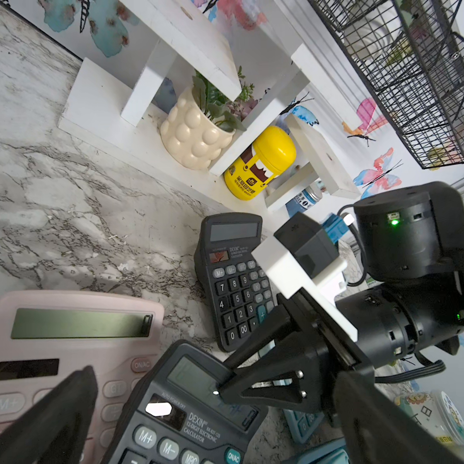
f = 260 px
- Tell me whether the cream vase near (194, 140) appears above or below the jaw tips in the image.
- Above.
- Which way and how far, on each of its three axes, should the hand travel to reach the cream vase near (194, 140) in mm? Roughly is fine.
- 29 millimetres to the left, then 33 millimetres up, then 334 millimetres forward.
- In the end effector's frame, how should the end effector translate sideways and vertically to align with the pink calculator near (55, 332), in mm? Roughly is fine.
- 111 millimetres to the left, then 49 millimetres down.
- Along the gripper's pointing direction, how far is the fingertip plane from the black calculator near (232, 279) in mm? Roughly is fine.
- Around 194 millimetres.
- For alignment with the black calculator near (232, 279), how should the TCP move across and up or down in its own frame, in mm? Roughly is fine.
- 22 millimetres to the right, then 95 millimetres down.
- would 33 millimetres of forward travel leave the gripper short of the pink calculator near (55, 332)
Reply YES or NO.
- YES.
